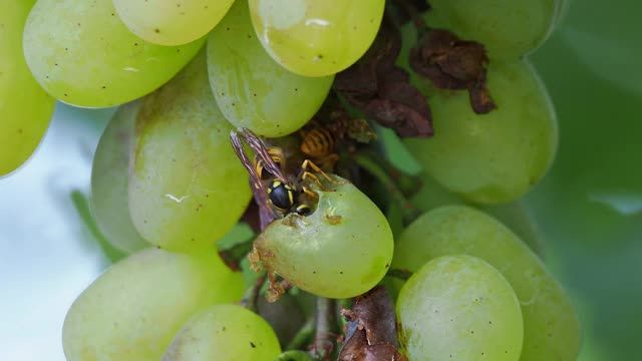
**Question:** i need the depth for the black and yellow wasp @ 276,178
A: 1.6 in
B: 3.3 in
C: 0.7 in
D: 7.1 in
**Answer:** D

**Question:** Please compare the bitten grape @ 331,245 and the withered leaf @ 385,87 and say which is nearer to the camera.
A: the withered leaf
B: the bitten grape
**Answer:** B

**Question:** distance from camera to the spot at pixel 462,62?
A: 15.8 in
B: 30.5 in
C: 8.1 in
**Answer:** C

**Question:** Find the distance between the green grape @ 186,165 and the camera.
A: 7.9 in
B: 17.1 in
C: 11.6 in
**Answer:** A

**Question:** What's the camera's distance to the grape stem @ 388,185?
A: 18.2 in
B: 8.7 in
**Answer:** B

